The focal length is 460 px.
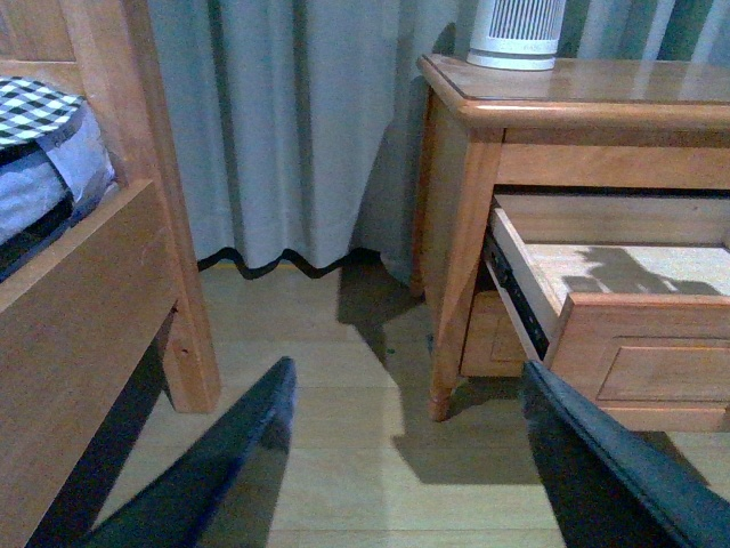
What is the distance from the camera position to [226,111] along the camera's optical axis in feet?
2.910

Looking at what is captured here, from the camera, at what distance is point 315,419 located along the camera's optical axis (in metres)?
0.717

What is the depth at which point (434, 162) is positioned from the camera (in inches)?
29.09

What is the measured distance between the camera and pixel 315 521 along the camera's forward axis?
1.900ft

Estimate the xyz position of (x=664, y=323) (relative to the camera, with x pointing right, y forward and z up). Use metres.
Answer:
(0.205, 0.308, -0.029)

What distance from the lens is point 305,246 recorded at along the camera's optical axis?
107.5 cm

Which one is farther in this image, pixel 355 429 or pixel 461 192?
pixel 355 429

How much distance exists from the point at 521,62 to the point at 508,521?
621 mm

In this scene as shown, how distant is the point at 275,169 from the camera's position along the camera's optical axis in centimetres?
95.4

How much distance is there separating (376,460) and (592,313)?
0.443 metres

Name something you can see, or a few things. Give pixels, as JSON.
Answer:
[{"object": "nightstand", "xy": [570, 103]}]

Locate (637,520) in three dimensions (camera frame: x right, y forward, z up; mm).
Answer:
(38, 63, -33)

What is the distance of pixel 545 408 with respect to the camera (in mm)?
86

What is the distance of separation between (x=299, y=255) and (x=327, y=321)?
0.942ft

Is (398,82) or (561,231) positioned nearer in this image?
(561,231)

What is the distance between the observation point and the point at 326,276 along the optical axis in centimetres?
110.4

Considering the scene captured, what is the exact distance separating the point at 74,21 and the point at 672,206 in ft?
2.074

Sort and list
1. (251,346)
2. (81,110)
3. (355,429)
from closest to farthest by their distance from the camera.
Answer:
(81,110), (355,429), (251,346)
